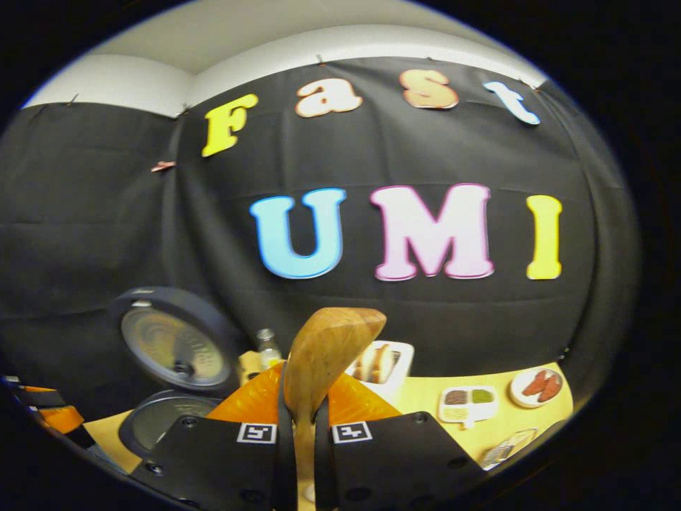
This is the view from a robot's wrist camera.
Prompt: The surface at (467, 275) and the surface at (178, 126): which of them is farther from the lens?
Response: The surface at (178, 126).

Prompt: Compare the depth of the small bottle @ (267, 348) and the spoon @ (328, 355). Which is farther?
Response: The small bottle.

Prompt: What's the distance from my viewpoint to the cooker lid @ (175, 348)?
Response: ~264 mm.

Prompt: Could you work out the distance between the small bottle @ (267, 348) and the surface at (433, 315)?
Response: ~502 mm.

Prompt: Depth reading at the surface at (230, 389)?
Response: ~282 mm.

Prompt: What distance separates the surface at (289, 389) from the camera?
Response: ~86 mm.

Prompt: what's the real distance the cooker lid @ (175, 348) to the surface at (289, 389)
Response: ~315 mm.

